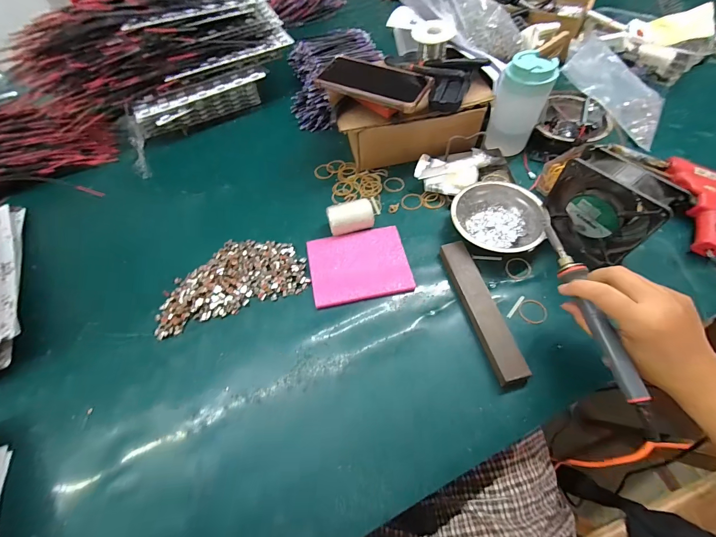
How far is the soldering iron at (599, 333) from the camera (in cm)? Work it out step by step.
Edge pixels: (543, 226), (658, 433)
True size across the line of sight ≈ 24.2 cm
Size in the image = √((658 - 543)² + (433 - 226)²) = 237 px
Focal length ≈ 310 px
Depth = focal length × true size / size in the image = 310 × 24.2 / 237 = 31.7 cm
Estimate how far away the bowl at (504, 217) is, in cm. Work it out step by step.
Edge pixels: (450, 218), (544, 218)
True size across the line of sight ≈ 13.5 cm
Size in the image = 544 - 450 = 94 px
Depth = focal length × true size / size in the image = 310 × 13.5 / 94 = 44.5 cm
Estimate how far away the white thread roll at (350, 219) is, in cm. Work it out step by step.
Edge pixels: (328, 222), (375, 210)
True size across the line of sight ≈ 7.3 cm
Size in the image = √((375 - 328)² + (222 - 210)²) = 49 px
Depth = focal length × true size / size in the image = 310 × 7.3 / 49 = 46.2 cm
